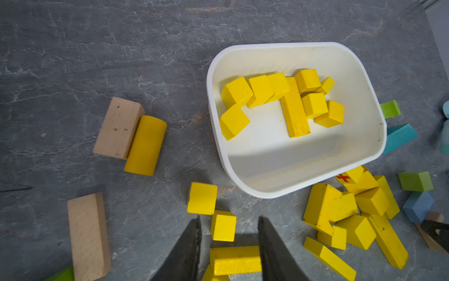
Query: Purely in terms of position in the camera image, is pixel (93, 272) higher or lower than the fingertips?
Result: lower
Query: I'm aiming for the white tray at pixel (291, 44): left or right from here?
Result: right
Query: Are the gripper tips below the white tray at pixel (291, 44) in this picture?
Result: yes
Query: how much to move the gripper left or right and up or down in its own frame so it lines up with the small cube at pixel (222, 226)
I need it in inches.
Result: left by 0.2 in, down by 3.0 in
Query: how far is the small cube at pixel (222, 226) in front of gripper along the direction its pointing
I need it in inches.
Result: 2.2 in
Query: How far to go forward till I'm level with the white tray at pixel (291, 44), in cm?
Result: 17.1 cm
